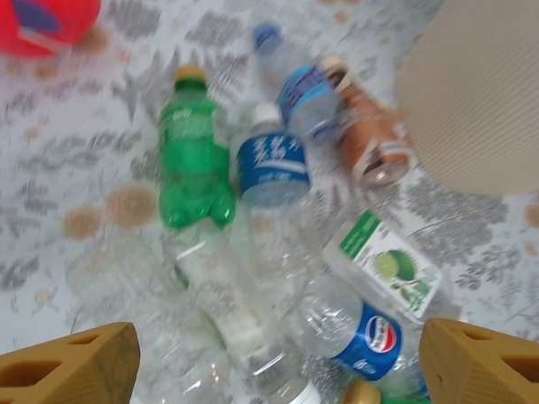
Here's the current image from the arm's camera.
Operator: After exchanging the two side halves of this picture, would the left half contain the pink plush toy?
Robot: No
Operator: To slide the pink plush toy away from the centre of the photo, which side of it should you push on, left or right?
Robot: Right
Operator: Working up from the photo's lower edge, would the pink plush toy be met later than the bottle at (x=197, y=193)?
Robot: Yes
